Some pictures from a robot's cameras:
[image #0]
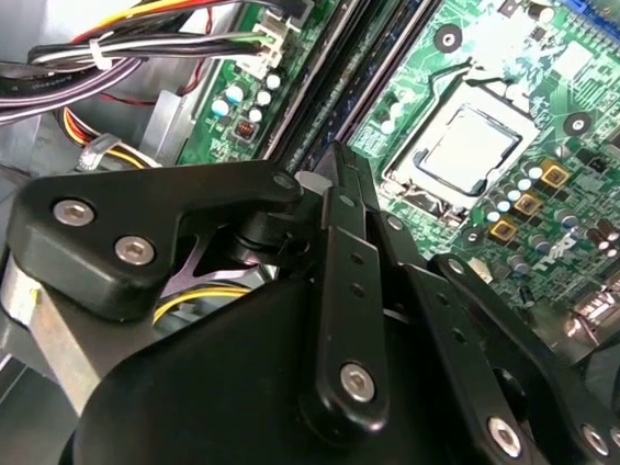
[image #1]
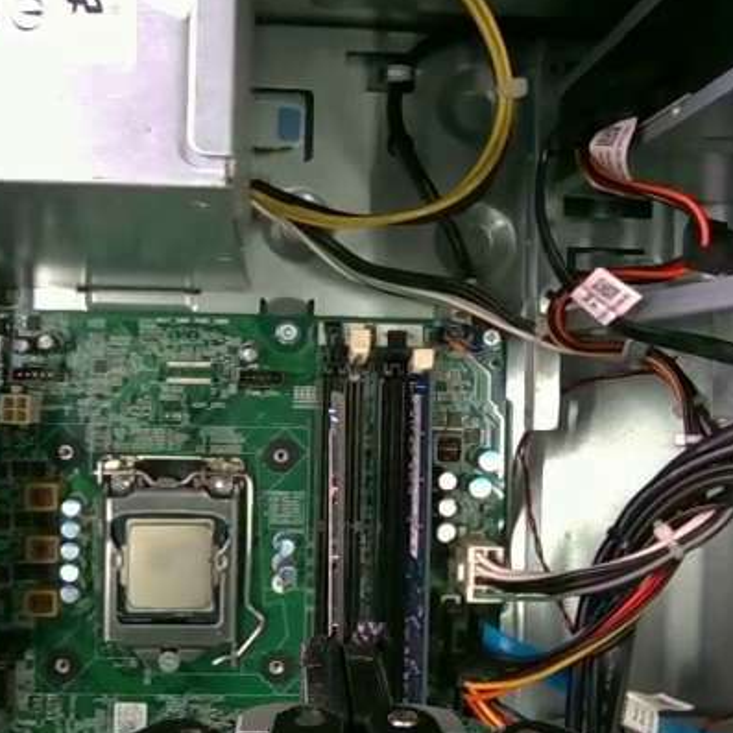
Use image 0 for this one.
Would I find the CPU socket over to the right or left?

Right.

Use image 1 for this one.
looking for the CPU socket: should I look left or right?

Left.

